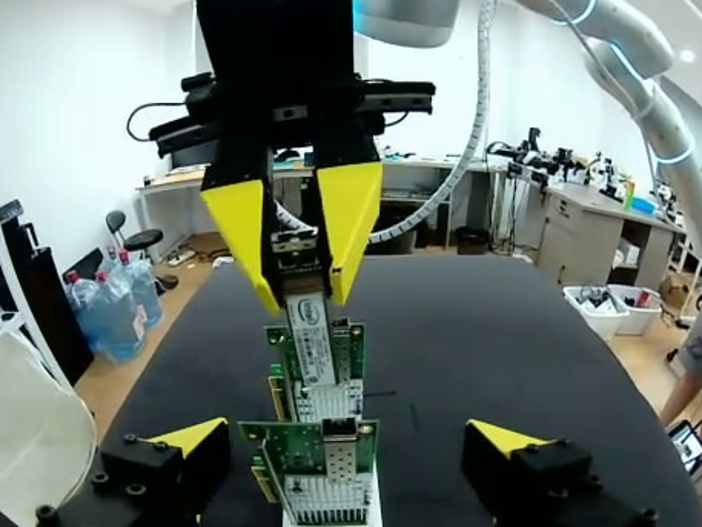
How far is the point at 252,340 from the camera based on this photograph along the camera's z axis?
0.423 m

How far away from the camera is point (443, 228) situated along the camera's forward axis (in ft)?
8.963

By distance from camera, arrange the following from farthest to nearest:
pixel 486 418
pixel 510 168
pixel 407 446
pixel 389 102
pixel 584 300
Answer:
pixel 510 168
pixel 584 300
pixel 486 418
pixel 407 446
pixel 389 102

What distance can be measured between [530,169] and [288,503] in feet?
7.692

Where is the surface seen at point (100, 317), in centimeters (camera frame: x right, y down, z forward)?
(-133.1, 23.6, 132.5)

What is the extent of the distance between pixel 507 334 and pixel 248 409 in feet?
1.209

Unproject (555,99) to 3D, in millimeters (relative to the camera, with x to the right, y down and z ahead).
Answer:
(1926, -1648, 2350)

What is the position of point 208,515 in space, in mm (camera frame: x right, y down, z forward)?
(-124, 210, 193)

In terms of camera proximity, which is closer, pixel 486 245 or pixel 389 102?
pixel 389 102

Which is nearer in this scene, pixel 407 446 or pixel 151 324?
pixel 407 446

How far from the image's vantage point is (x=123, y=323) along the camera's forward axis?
4.586 feet

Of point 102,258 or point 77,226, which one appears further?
point 102,258

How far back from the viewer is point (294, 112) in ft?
0.529

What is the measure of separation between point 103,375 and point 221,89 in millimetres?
1822

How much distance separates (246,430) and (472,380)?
29.9 centimetres

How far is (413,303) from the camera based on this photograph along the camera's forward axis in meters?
0.507

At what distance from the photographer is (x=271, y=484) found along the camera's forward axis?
153mm

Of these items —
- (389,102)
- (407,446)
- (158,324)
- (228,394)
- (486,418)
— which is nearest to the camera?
(389,102)

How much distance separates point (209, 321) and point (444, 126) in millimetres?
2759

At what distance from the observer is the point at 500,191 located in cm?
243.0

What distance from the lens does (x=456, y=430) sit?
284mm

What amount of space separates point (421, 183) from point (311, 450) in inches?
111.60

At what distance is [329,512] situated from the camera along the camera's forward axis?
16.6cm
